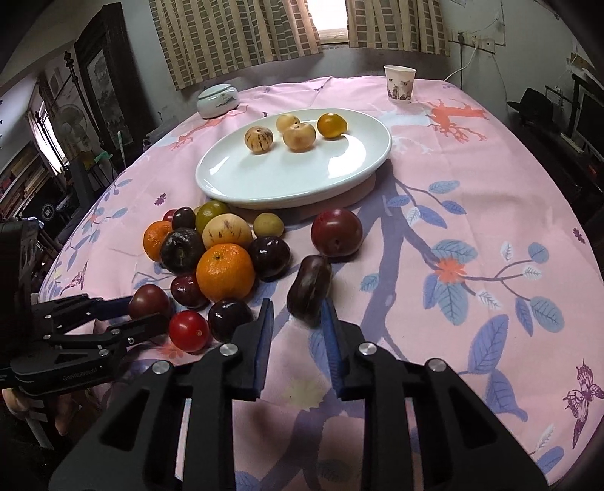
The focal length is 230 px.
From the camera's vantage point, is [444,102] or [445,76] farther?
[445,76]

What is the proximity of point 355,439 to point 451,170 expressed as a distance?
28.4 centimetres

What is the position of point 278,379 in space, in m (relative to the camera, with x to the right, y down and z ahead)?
(-0.013, 0.084, 0.131)

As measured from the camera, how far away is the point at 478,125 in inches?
11.23

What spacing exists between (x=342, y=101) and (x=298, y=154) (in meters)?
0.273

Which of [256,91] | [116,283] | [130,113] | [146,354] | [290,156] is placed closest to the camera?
[146,354]

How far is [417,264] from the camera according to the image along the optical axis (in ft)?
0.544

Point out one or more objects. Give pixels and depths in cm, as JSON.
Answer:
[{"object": "pink tablecloth", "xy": [472, 196], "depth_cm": 19.4}, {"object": "dark purple oblong fruit", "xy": [310, 289], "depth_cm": 14.2}, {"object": "paper cup", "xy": [399, 84], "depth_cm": 36.8}, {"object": "white plate", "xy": [264, 185], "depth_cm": 26.4}, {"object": "lidded jar", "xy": [218, 101], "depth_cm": 55.1}, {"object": "large reddish plum", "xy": [336, 232], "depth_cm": 16.8}]

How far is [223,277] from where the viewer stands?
0.154m

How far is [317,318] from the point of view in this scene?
0.150 metres

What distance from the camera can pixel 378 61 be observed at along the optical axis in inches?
32.72

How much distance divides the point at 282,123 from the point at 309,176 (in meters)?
0.136

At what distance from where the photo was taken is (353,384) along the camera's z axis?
6.3 centimetres

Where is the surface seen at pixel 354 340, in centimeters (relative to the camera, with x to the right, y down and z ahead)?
(2.1, 3.6, 8.3)

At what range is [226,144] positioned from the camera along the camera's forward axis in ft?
1.084

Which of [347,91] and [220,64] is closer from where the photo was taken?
[347,91]

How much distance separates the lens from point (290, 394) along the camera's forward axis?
12.3 centimetres

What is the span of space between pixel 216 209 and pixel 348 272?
0.134m
